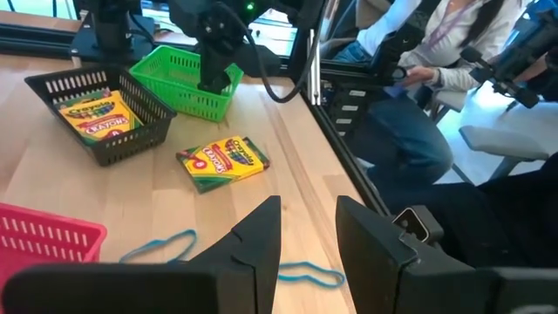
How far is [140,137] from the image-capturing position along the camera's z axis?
0.353 meters

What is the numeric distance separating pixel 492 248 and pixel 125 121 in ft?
2.535

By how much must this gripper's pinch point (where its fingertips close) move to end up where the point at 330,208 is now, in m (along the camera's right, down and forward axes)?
(0.057, 0.048, 0.276)

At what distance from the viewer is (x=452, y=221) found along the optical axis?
0.692 m

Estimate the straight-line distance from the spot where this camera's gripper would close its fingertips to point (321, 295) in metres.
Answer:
0.224

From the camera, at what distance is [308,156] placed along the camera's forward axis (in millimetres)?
456

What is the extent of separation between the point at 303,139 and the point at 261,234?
1.370 feet

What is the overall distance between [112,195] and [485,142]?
88.3 cm

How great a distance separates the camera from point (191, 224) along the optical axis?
1.037ft

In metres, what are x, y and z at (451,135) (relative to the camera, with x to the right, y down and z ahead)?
(1.402, -0.200, 2.320)

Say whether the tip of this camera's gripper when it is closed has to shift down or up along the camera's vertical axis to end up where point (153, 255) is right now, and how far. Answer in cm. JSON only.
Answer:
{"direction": "down", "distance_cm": 7.7}

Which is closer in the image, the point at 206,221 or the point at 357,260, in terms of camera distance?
the point at 357,260

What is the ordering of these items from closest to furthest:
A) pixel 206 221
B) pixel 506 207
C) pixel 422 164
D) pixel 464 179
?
pixel 206 221 < pixel 506 207 < pixel 422 164 < pixel 464 179

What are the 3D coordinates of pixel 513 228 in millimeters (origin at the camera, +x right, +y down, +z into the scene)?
(540, 159, 652)

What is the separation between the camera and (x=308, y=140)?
19.14 inches

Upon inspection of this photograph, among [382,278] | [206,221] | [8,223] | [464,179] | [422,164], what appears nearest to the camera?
[382,278]

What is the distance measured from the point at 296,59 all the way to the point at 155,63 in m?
0.292

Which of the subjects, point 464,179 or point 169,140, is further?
point 464,179

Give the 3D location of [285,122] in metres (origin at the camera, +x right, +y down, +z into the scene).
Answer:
(0.007, -0.067, 0.509)

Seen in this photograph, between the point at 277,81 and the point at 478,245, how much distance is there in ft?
1.932

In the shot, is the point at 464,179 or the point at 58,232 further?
the point at 464,179

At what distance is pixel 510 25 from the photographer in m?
0.944

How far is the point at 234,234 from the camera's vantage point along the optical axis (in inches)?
2.85

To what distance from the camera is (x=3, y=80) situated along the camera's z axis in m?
0.409

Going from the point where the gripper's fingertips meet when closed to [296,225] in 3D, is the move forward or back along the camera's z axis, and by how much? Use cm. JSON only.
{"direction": "forward", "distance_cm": 24.2}

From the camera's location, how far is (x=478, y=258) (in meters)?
0.620

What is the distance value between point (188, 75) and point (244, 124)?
0.146 m
